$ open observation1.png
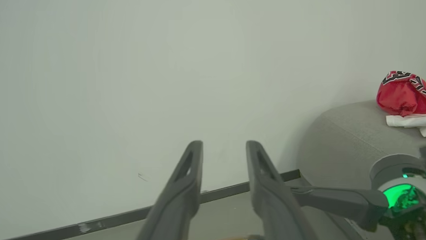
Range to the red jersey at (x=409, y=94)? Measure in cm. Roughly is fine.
52
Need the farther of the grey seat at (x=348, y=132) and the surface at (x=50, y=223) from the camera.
surface at (x=50, y=223)
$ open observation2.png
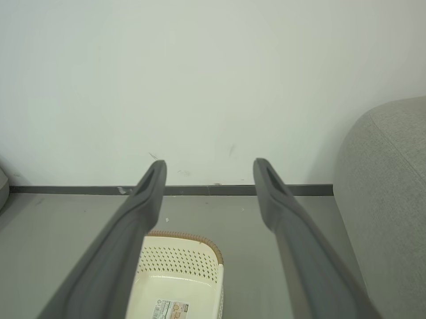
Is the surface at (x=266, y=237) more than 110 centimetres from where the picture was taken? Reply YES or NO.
NO
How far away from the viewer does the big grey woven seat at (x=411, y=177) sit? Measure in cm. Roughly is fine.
28
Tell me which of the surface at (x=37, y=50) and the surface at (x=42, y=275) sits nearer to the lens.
surface at (x=37, y=50)
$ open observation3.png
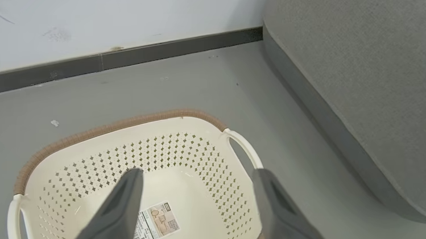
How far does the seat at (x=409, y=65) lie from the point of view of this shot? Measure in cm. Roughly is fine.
40
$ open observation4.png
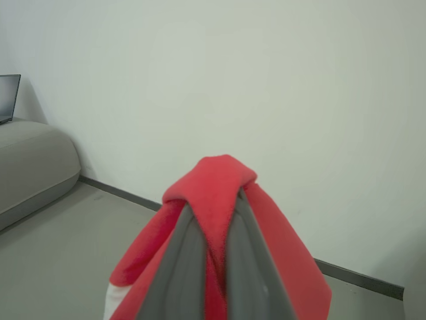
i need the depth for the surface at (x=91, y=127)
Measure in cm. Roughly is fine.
92
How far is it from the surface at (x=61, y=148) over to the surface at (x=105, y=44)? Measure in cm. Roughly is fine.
53
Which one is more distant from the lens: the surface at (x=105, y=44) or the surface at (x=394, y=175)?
surface at (x=105, y=44)
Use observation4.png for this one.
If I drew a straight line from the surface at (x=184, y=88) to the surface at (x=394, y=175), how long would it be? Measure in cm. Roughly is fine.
53
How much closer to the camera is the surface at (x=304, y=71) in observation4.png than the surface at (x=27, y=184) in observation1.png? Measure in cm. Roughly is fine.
16
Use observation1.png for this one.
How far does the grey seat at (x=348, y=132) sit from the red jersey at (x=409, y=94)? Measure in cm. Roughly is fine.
17
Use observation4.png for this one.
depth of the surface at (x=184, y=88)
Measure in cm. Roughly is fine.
61
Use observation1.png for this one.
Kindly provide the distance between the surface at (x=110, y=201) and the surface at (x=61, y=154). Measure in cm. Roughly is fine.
20
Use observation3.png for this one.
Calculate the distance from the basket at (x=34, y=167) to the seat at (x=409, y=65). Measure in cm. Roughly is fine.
51
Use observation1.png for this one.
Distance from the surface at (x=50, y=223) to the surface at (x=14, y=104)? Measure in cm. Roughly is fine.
38
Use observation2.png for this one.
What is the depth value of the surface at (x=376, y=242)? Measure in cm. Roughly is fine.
33
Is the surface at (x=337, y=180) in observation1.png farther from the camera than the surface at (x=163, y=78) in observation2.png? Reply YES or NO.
YES
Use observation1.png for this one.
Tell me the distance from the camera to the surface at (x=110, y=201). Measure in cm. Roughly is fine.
71
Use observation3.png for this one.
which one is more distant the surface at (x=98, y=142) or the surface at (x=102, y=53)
surface at (x=102, y=53)
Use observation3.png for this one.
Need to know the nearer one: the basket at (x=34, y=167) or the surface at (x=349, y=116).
basket at (x=34, y=167)
